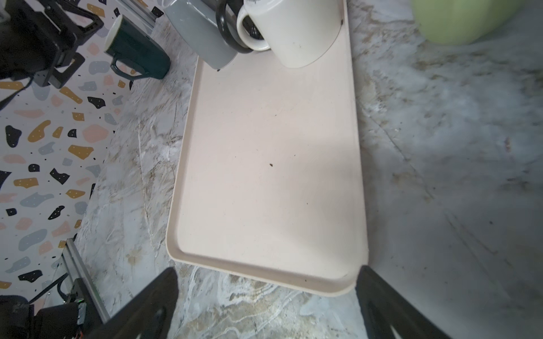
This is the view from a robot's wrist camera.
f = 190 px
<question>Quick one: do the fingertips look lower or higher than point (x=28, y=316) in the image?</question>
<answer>higher</answer>
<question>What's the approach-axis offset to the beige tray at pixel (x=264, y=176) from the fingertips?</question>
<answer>134 millimeters</answer>
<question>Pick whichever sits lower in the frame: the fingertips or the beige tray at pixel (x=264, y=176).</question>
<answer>the fingertips</answer>
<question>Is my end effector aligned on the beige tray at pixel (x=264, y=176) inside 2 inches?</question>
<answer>yes</answer>
